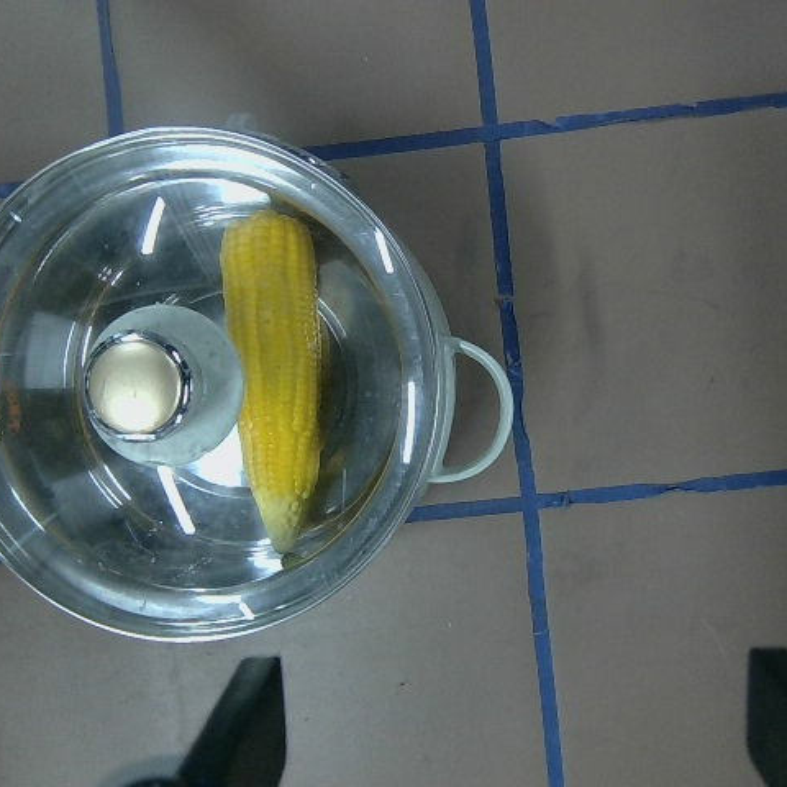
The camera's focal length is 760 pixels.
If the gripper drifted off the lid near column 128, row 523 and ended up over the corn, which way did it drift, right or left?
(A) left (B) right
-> (B) right
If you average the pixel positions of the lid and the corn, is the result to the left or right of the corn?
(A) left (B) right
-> (A) left
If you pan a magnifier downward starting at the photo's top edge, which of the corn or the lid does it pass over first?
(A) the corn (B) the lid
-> (A) the corn
